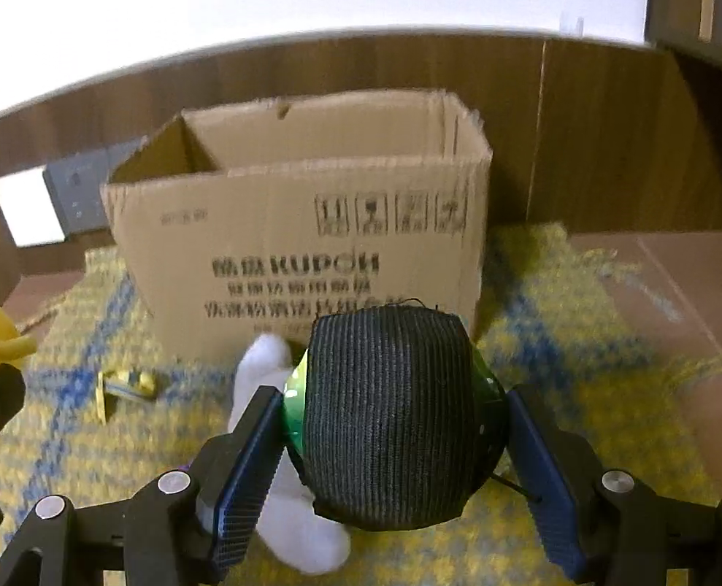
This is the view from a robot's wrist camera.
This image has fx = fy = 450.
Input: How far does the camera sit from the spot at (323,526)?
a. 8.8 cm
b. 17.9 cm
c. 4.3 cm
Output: b
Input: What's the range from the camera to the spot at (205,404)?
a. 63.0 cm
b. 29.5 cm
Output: b
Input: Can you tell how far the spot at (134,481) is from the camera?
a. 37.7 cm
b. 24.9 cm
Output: b
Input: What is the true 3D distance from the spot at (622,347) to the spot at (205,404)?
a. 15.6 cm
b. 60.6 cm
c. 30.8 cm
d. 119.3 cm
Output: c
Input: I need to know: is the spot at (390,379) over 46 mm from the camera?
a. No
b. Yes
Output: b
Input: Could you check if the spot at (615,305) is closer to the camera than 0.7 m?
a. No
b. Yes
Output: b
